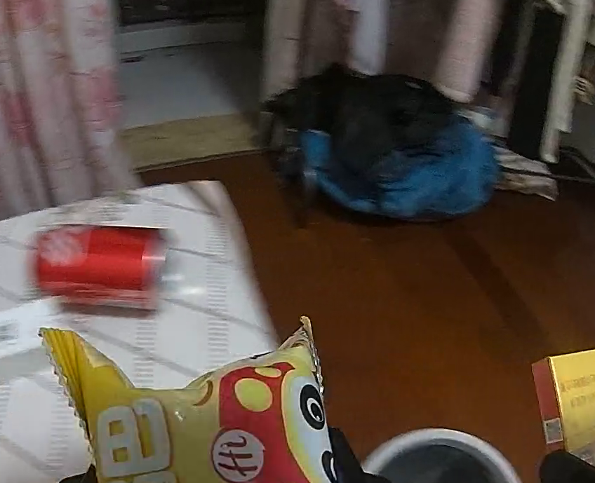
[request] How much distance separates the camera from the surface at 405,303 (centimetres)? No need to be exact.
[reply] Somewhere near 96cm.
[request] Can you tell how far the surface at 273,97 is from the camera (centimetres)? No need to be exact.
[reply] 120cm or so.
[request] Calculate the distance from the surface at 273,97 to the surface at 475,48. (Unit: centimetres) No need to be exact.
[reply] It's about 58cm.
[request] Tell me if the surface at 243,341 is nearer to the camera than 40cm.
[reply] yes
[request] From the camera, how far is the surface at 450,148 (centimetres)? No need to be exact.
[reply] Roughly 107cm from the viewpoint.
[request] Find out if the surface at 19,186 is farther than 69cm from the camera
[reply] yes
